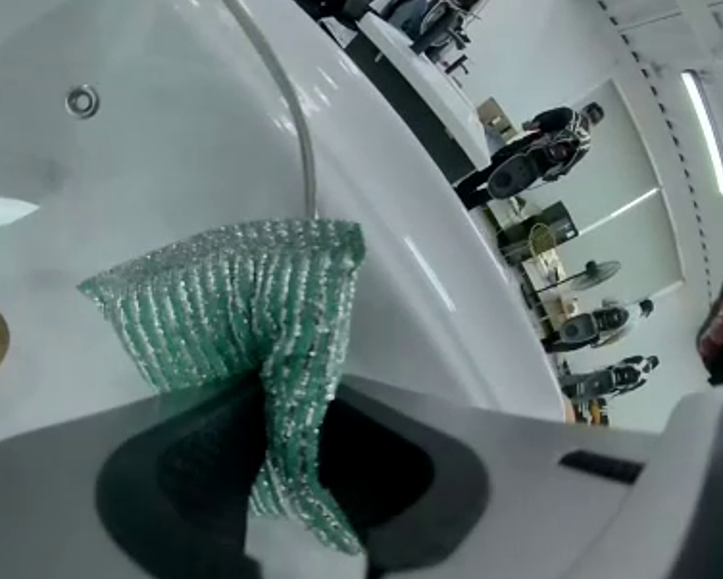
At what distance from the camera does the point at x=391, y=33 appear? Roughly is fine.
Roughly 55 centimetres.
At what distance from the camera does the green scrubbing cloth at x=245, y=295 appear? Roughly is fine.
Roughly 9 centimetres.
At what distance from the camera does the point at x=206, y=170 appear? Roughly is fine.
Roughly 10 centimetres.
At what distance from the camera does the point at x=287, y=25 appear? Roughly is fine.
Roughly 10 centimetres.
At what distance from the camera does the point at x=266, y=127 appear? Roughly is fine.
Roughly 9 centimetres.
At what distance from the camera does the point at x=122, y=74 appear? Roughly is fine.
Roughly 8 centimetres.
